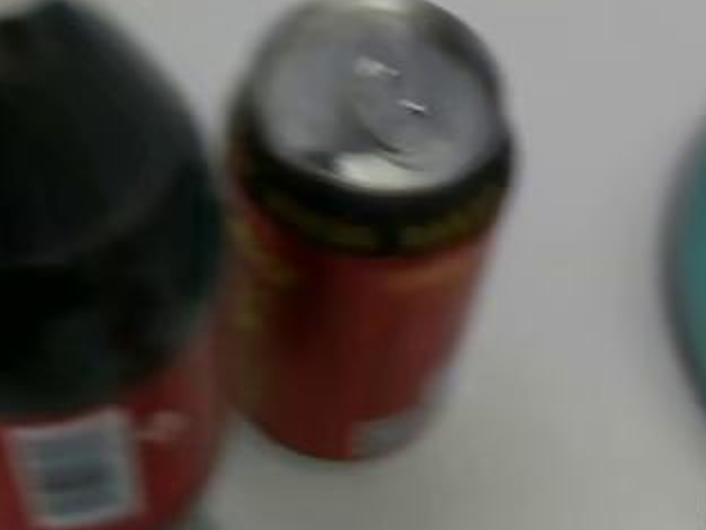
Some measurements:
- depth of the red can at pixel (366, 224)
[cm]
- 24.6 cm
- depth of the spot at pixel (420, 504)
[cm]
- 31.2 cm
- depth of the spot at pixel (377, 226)
[cm]
- 24.7 cm
- depth of the spot at pixel (576, 156)
[cm]
- 38.3 cm
